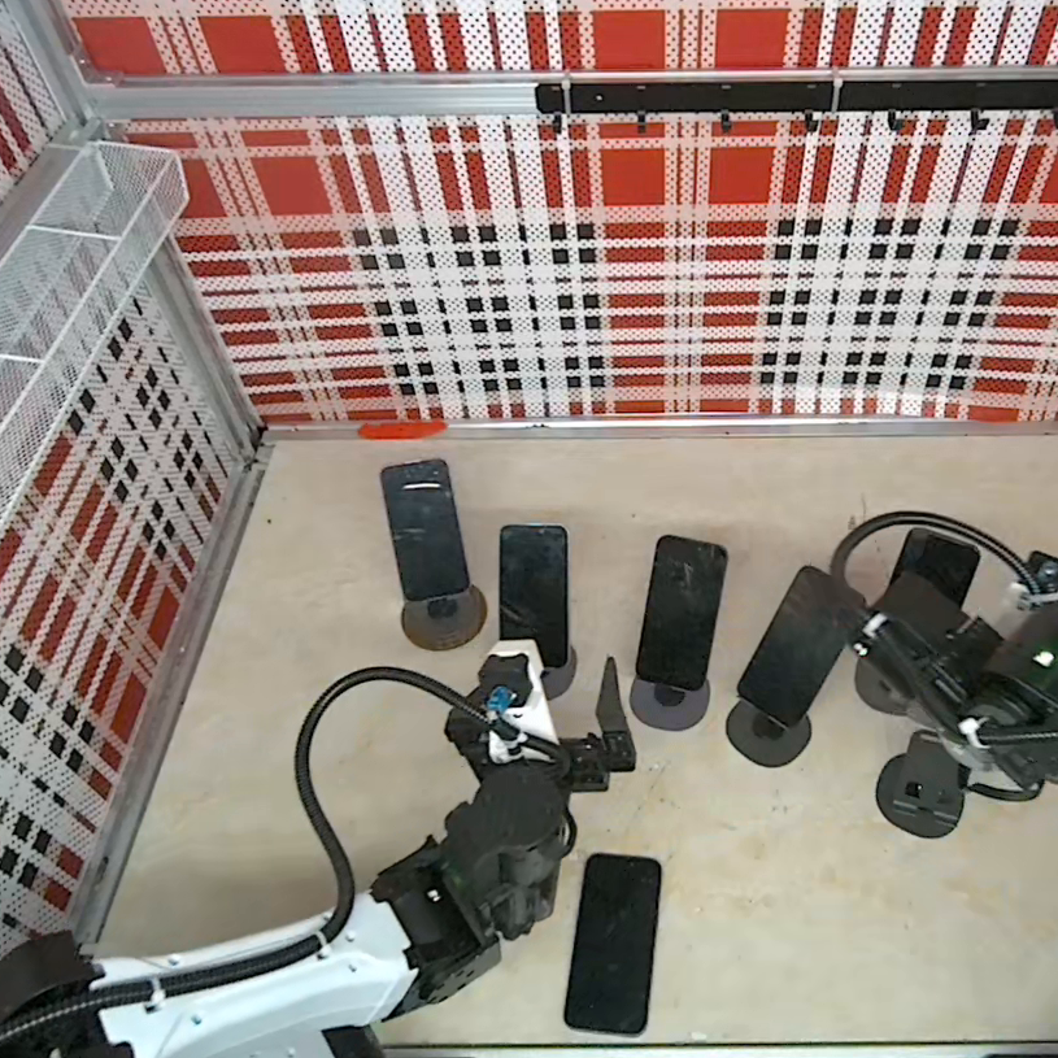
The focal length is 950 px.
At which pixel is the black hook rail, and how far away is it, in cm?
(808, 96), 89.6 cm
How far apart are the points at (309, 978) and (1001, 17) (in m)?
0.949
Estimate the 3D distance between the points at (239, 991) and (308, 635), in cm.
59.1
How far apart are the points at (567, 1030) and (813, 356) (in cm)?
81.5
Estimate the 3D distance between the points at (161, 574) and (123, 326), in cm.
27.7
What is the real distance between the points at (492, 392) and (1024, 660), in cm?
89.1
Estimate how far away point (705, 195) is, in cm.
103.0
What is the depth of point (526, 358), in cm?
121.4
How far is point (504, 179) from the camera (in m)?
1.012
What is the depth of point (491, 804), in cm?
59.7
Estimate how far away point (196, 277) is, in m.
1.086
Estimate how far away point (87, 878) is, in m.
0.919
